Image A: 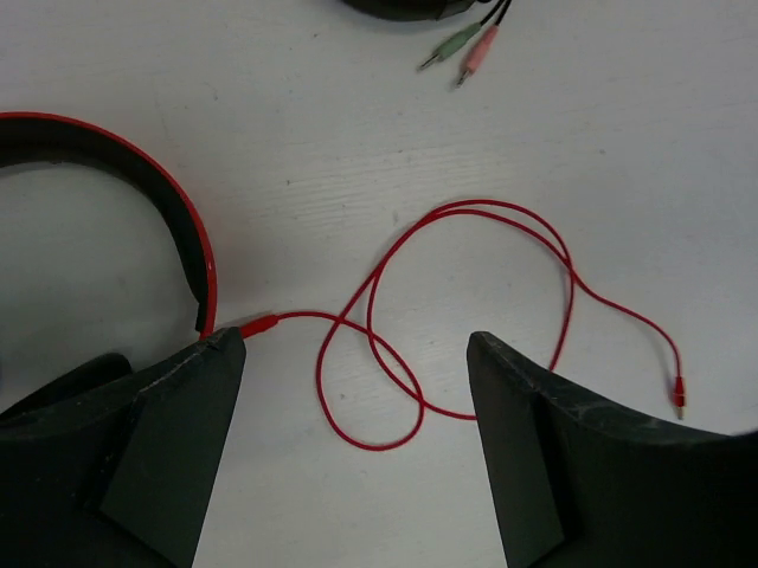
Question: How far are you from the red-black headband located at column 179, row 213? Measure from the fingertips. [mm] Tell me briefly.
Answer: Approximately 148 mm.

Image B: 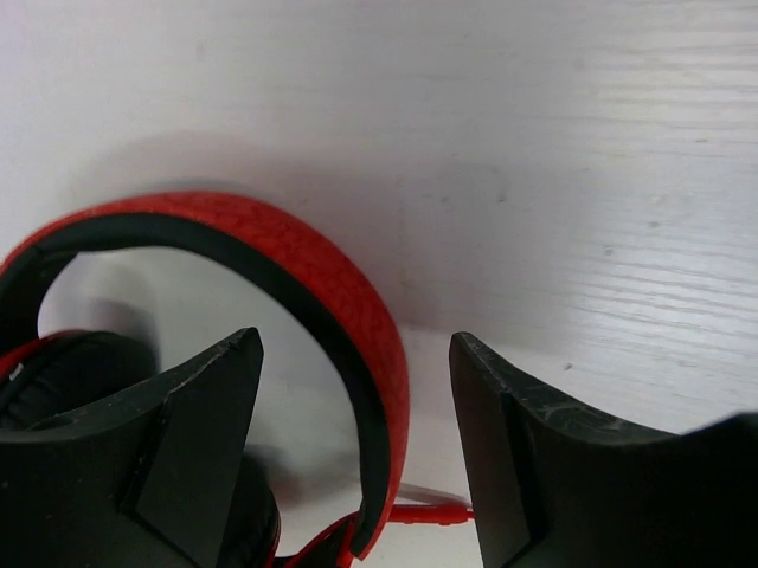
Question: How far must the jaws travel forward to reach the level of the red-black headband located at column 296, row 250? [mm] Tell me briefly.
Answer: About 18 mm.

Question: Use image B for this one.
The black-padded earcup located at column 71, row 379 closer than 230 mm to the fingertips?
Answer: yes

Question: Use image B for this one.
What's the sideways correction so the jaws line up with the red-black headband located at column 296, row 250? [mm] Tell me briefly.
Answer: About 17 mm left.

